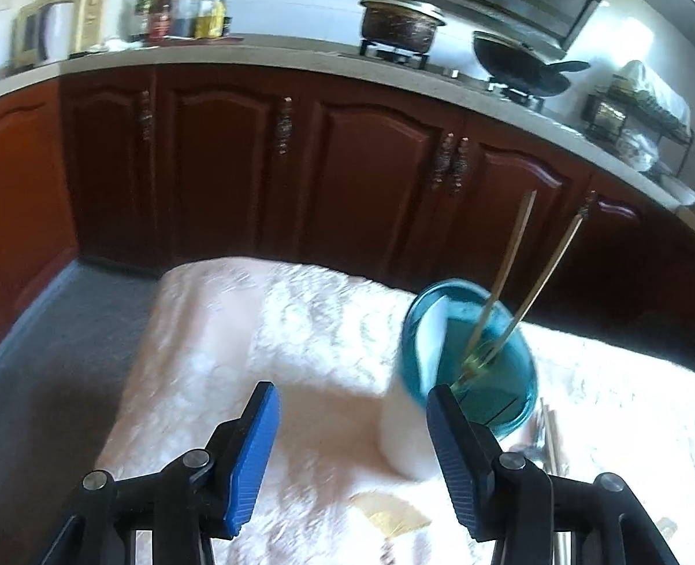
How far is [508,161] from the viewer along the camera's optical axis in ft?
2.66

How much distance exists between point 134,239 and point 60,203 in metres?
0.32

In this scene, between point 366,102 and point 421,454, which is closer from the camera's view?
point 421,454

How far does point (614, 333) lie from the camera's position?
1008 mm

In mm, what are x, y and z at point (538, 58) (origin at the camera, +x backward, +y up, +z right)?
(-743, 634, 521)

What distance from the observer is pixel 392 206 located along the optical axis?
2.895ft

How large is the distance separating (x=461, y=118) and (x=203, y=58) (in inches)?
25.30

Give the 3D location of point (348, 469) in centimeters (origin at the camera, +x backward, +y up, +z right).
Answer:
(-27.8, -16.1, 0.0)

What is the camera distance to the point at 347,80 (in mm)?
731

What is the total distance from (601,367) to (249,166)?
0.85m

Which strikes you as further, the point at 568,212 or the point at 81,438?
the point at 568,212

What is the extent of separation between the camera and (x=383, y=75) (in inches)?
28.06

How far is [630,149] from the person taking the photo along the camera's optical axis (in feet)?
2.84

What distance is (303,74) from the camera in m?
0.73

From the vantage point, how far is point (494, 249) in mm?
937

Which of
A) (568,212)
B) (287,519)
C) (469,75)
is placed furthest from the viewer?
(469,75)

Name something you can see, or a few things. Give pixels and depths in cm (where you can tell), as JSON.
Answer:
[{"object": "white spoon", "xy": [429, 335], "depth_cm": 26.3}, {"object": "cloth-covered table", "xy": [218, 347], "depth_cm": 32.4}, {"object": "teal round utensil holder", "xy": [495, 387], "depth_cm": 25.5}, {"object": "dark floor strip", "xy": [39, 370]}]

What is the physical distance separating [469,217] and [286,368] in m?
0.73
